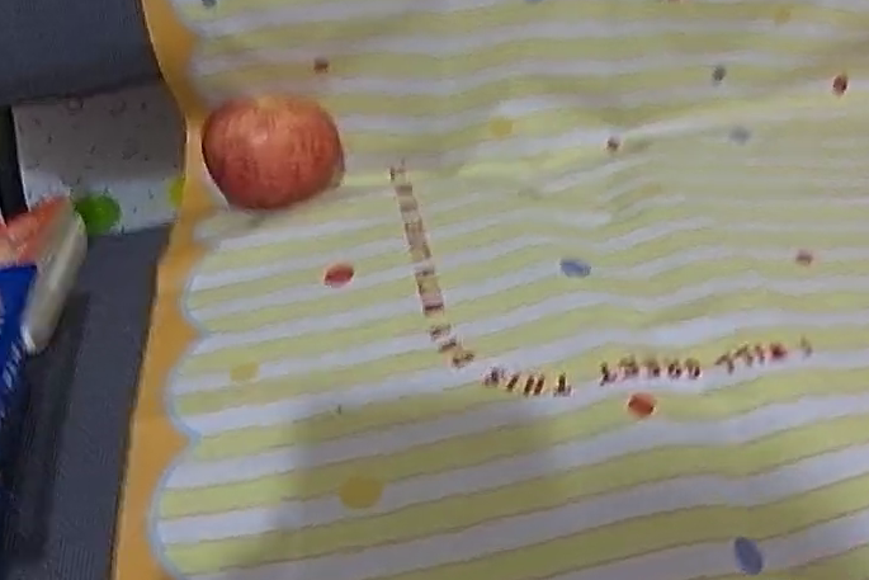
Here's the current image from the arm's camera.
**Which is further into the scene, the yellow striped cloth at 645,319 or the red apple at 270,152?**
red apple

